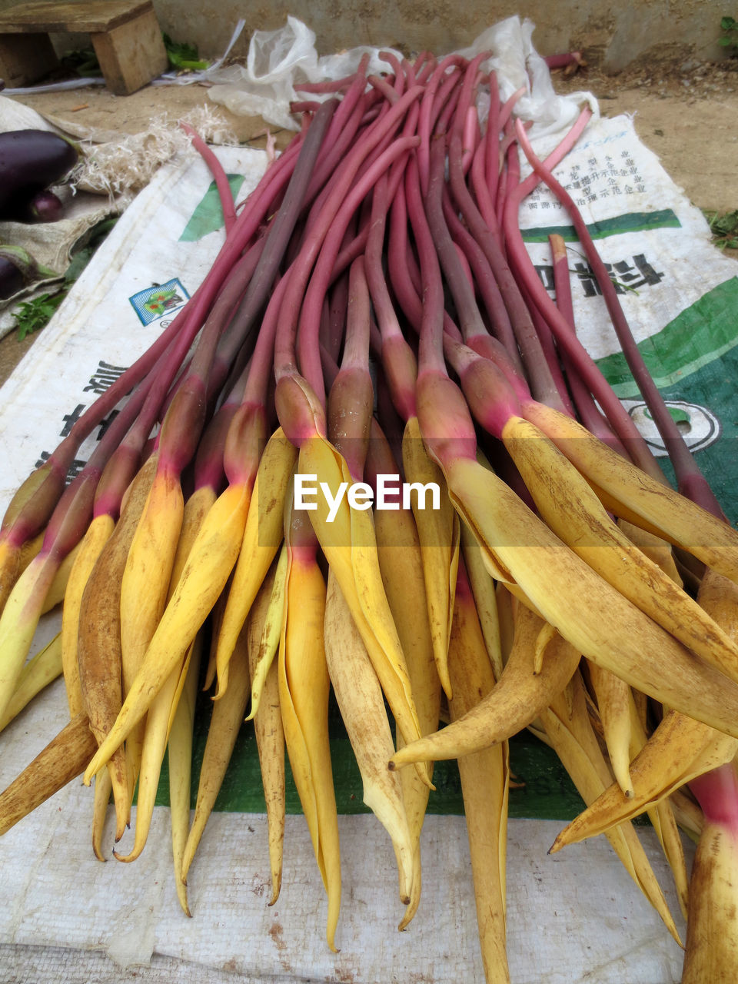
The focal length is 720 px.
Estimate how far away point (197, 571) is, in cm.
42.3
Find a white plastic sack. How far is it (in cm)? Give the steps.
Location: (305, 64)
Opposite edges: (207, 73), (594, 99)
Size in pixels = √((594 − 207)² + (99 − 73)²) = 388 px
Real size ≈ 52.2 cm
Distance from the camera = focal length × real size ÷ size in pixels = 720 × 52.2 ÷ 388 = 96.9 cm
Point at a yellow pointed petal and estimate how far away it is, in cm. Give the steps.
Location: (417, 658)
Opposite edges: (401, 510), (407, 924)
Size in pixels = √((407 − 401)² + (924 − 510)²) = 414 px
Real size ≈ 24.3 cm
Distance from the camera = focal length × real size ÷ size in pixels = 720 × 24.3 ÷ 414 = 42.3 cm
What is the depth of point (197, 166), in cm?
88.2
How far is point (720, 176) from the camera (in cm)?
86.0
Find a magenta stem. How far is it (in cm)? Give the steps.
Location: (215, 175)
Opposite edges: (182, 120), (234, 224)
Size in pixels = √((234 − 182)² + (224 − 120)²) = 116 px
Real size ≈ 13.3 cm
Distance from the camera = focal length × real size ÷ size in pixels = 720 × 13.3 ÷ 116 = 82.6 cm
